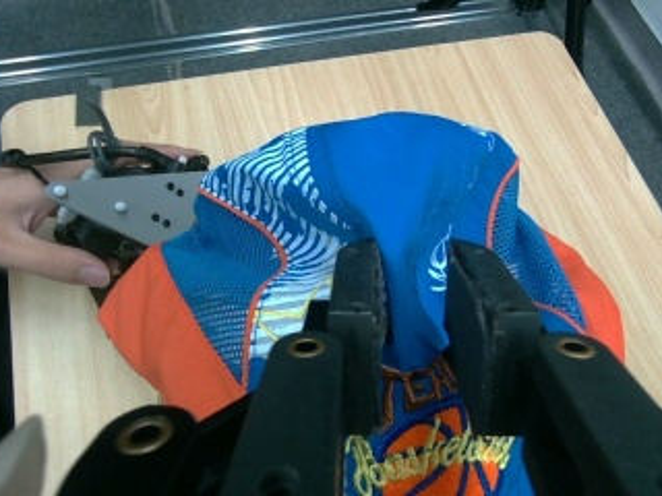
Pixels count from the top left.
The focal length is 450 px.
- does the camera sit more than 2in from the blue fabric @ <412, 280>
Return a boolean.
= true
- does the camera sit more than 30in from point <205, 94>
Return a boolean.
= false
- does the camera sit more than 30in from point <112, 118>
Return a boolean.
= false
- does the camera sit more than 9in from point <360, 468>
Return a boolean.
= false
